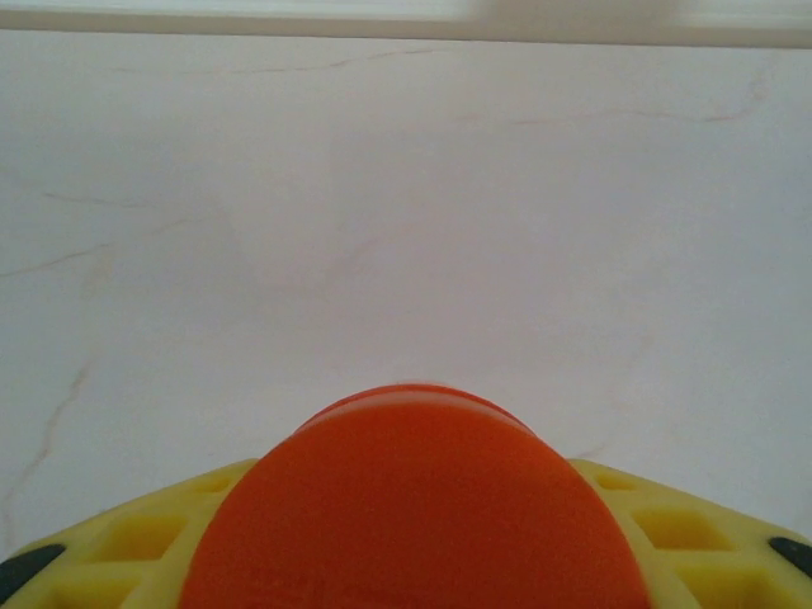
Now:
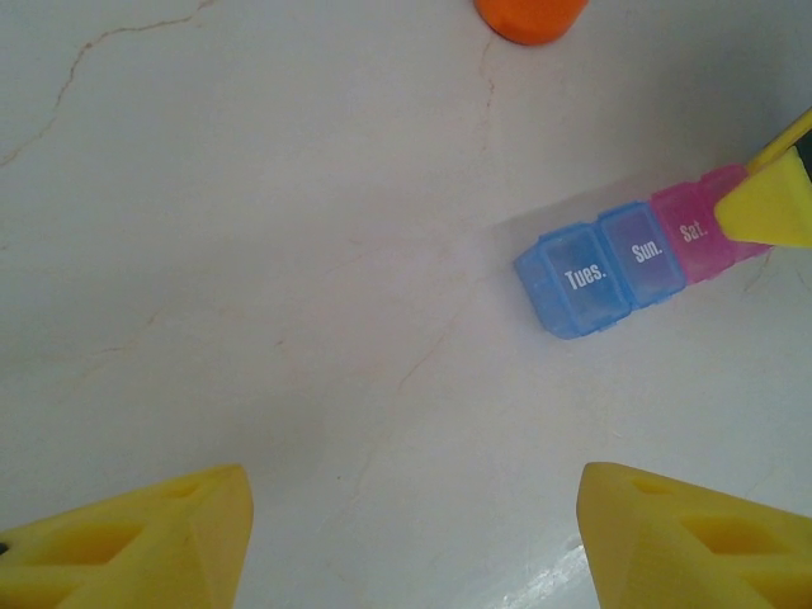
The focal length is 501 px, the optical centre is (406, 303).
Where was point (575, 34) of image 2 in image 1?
out of view
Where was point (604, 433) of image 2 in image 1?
out of view
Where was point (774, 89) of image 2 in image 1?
out of view
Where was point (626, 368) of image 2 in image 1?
out of view
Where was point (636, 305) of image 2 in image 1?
out of view
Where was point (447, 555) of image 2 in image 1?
out of view
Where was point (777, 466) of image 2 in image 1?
out of view
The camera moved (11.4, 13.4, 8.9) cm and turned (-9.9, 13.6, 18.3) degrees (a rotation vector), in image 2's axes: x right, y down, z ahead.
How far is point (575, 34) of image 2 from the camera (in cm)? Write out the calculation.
Same point in image 1: out of view, so can't triangulate
Depth by eye ≈ 23.8 cm
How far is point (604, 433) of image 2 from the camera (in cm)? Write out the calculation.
Same point in image 1: out of view, so can't triangulate
Depth by eye ≈ 19.5 cm
